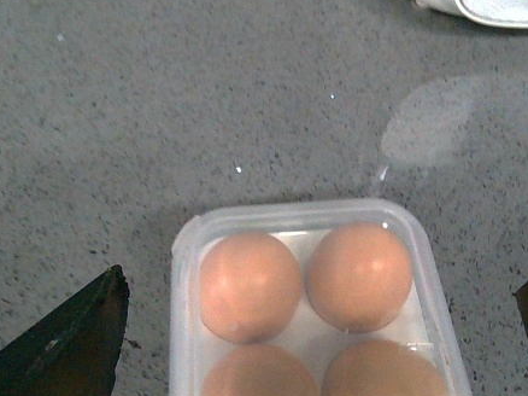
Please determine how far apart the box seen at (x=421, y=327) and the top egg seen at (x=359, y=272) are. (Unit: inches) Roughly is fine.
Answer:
1 in.
